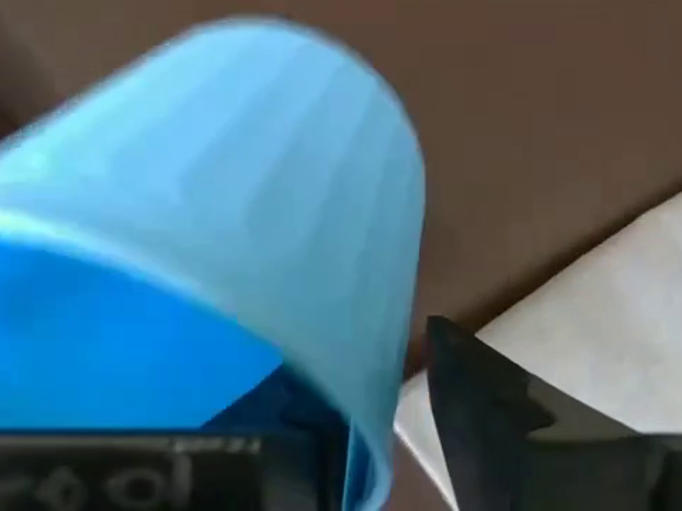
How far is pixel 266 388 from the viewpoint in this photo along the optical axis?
7.0 cm

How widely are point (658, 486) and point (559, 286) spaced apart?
12.6 centimetres

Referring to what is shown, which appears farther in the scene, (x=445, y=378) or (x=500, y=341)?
(x=500, y=341)

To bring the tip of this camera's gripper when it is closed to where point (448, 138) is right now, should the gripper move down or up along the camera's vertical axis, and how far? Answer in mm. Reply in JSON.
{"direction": "up", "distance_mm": 59}

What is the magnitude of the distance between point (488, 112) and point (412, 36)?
0.04 metres

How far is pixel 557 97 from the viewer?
15.1 centimetres

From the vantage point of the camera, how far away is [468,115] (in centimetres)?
15.2

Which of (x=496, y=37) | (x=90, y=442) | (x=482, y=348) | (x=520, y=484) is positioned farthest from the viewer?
(x=496, y=37)

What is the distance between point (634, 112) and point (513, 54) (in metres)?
0.05

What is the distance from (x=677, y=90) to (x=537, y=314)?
0.291ft

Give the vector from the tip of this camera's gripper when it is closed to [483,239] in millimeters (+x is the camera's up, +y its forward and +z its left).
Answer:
(26, 49, -36)

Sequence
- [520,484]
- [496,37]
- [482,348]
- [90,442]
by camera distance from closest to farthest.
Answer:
[90,442] < [520,484] < [482,348] < [496,37]

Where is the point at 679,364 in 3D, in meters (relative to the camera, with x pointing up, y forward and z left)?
(-0.039, 0.159, -0.121)

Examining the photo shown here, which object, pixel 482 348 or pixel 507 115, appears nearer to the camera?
pixel 482 348

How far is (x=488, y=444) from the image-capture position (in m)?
0.07

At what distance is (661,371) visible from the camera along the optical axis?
160 mm

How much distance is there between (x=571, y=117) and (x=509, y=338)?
78 mm

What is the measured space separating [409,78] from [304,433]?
127 millimetres

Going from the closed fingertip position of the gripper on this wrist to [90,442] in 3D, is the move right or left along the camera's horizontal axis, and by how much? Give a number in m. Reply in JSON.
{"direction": "left", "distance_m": 0.033}

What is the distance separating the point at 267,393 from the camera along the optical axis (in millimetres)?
68

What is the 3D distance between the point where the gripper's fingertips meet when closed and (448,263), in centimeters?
5.9

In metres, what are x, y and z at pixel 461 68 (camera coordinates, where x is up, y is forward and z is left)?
(0.061, 0.150, -0.039)

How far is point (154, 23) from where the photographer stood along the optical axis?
0.15 m

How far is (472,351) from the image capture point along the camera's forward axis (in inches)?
3.36

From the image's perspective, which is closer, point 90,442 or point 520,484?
point 90,442

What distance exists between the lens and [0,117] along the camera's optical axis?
5.91 inches

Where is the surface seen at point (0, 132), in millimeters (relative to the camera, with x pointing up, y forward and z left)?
(40, 150, 110)
